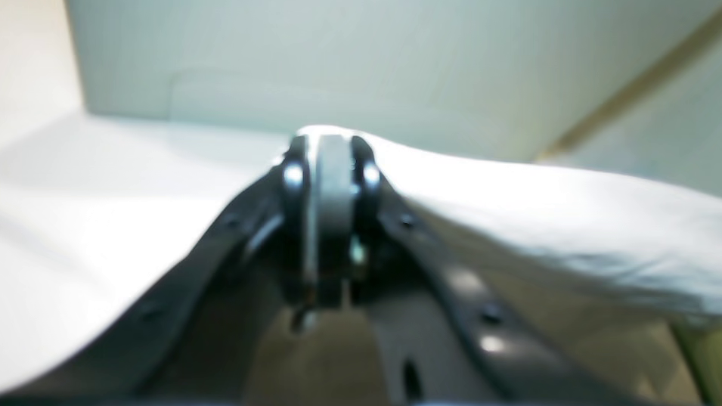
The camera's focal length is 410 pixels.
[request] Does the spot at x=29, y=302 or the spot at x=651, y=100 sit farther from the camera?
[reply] Of the pair the spot at x=29, y=302 and the spot at x=651, y=100, the one farther out is the spot at x=651, y=100.
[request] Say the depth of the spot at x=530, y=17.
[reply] The depth of the spot at x=530, y=17 is 0.523m.
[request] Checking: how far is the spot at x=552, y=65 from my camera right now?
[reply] The distance from the camera to the spot at x=552, y=65 comes out to 0.609m.
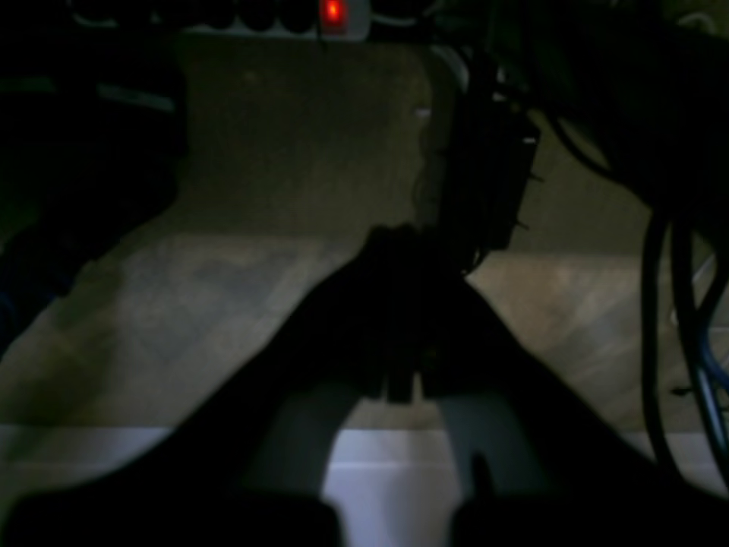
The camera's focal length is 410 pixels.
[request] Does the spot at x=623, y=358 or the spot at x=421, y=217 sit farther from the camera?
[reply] Of the pair the spot at x=623, y=358 and the spot at x=421, y=217, the one farther out is the spot at x=623, y=358.
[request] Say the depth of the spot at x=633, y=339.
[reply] The depth of the spot at x=633, y=339 is 0.828m.
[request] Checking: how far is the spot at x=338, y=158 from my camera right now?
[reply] The distance from the camera to the spot at x=338, y=158 comes out to 0.601m.
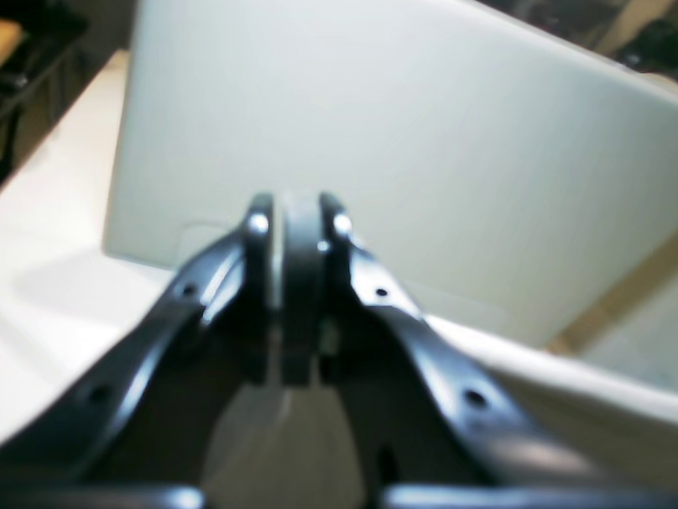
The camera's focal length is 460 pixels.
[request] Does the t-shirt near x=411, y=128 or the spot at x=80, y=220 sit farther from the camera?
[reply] Of the pair the t-shirt near x=411, y=128 and the spot at x=80, y=220, the one farther out is the spot at x=80, y=220.
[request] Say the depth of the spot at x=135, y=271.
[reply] The depth of the spot at x=135, y=271 is 0.616m.
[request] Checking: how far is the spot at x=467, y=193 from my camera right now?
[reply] The distance from the camera to the spot at x=467, y=193 comes out to 0.598m.
